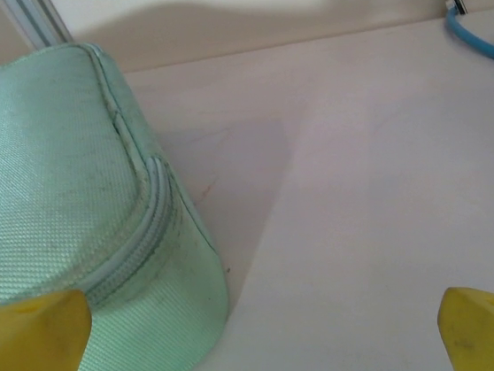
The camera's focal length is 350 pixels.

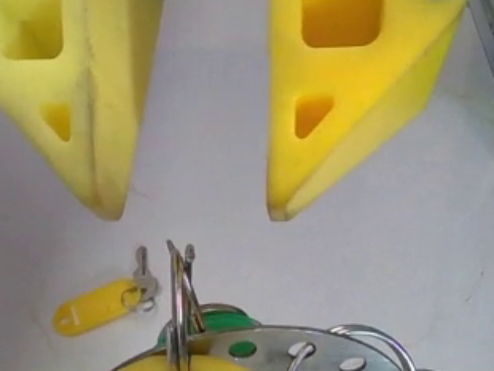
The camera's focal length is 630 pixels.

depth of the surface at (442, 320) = 307 millimetres.
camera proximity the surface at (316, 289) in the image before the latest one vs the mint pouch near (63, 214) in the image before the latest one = The mint pouch near (63, 214) in the image before the latest one.
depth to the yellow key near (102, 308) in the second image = 322 millimetres.
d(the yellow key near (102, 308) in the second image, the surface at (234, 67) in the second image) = 242 millimetres.
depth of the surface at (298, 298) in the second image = 322 millimetres.
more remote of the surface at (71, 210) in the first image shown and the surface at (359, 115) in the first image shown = The surface at (359, 115) in the first image shown.
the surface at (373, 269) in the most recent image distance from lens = 333 millimetres.
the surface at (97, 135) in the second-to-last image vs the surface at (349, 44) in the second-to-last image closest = The surface at (97, 135) in the second-to-last image.
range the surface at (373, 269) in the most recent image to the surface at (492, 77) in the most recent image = 199 millimetres.
